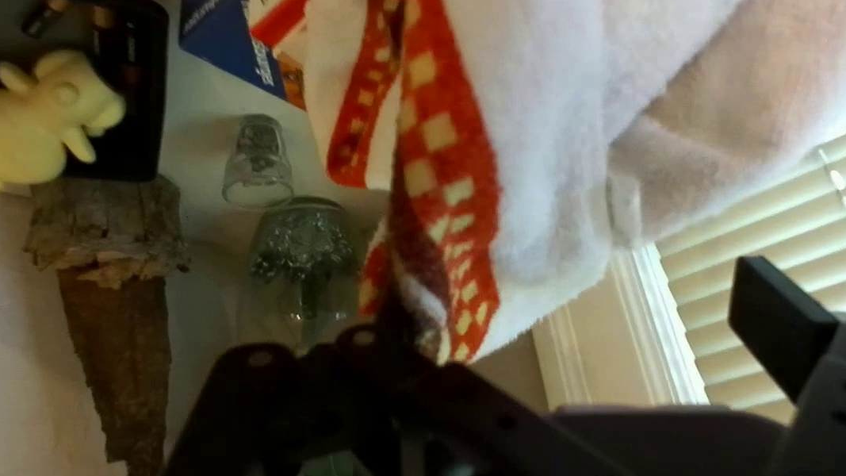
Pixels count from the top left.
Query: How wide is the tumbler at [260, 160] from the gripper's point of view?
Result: 4.5 centimetres
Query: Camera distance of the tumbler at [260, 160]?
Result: 43.7 centimetres
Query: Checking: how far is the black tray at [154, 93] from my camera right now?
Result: 35.1 centimetres
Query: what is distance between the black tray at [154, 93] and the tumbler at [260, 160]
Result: 9.8 centimetres
